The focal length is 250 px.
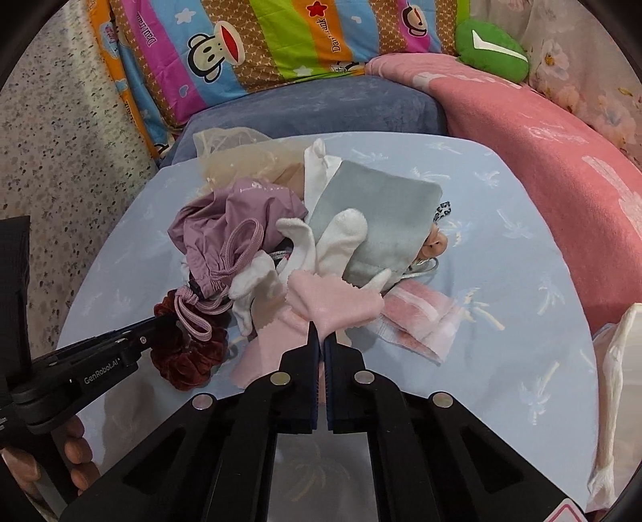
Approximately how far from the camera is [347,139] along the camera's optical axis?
0.342 metres

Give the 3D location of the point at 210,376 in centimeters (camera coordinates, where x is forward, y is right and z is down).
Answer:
(16.3, -8.6, 8.1)

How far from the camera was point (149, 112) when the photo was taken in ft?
1.824

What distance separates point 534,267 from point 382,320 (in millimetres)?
168

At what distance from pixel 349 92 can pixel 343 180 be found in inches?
23.69

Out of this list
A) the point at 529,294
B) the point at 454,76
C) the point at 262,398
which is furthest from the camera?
the point at 454,76

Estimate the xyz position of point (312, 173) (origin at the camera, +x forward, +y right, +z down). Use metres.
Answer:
(0.203, -0.009, -0.083)

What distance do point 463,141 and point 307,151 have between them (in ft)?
0.953

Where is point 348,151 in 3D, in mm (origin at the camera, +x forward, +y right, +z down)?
(318, 35, -164)

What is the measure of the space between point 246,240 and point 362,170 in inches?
3.61

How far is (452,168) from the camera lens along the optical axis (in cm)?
27.4

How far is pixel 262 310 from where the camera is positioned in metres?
0.154

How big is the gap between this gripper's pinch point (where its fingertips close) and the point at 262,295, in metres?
0.048

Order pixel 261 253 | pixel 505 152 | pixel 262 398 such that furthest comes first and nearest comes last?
pixel 505 152 > pixel 261 253 > pixel 262 398

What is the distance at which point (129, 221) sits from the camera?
1.095 ft

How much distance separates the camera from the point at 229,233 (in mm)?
155

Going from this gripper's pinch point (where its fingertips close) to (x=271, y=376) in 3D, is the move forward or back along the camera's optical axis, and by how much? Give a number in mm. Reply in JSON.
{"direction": "back", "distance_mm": 51}

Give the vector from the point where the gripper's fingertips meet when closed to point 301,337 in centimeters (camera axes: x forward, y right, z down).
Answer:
(0.6, -1.3, 0.1)

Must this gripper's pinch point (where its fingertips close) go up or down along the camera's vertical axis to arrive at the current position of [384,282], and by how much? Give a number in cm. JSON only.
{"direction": "up", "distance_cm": 2.9}

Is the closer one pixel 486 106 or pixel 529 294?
pixel 529 294

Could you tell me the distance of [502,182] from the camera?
9.97 inches

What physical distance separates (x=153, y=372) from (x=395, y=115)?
2.209 ft

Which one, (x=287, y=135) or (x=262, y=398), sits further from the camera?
(x=287, y=135)

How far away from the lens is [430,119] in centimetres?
53.1

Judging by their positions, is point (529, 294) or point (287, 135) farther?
point (287, 135)

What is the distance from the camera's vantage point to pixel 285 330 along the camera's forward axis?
142mm

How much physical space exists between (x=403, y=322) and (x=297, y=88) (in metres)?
0.813
